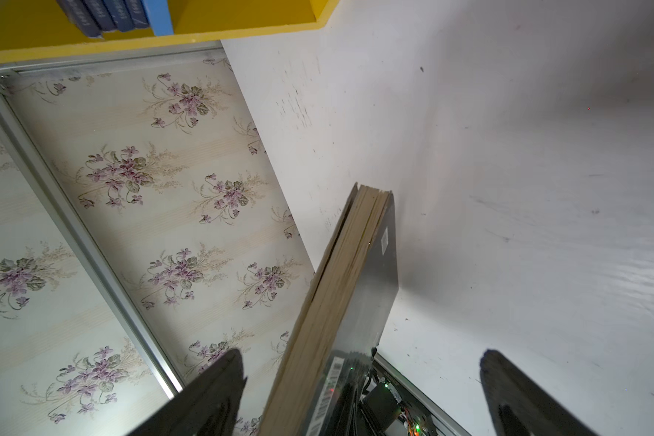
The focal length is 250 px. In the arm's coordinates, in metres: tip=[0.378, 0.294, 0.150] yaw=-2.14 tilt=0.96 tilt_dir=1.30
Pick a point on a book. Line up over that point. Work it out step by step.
Book: at (331, 369)
Spot straight below the gripper: (532, 216)
Gap right in the image: about -0.017 m
Gap up in the image: about -0.035 m
Image right, in the arm's axes = (cos(yaw), sin(yaw)) = (cos(-2.14), sin(-2.14)) = (-0.539, -0.842)
Image up, in the arm's axes = (-sin(yaw), cos(yaw)) = (0.842, -0.539)
Move = gap right * image right + gap up * image up = -0.017 * (-0.539, -0.842) + (-0.035) * (0.842, -0.539) = (-0.020, 0.033) m
Goal = tip + move = (0.378, 0.294) + (-0.020, 0.033) = (0.358, 0.327) m
Distance to move = sqrt((-0.020)^2 + 0.033^2) = 0.039 m
Lined up to begin with (within 0.02 m)? 0.039 >= 0.02, so no
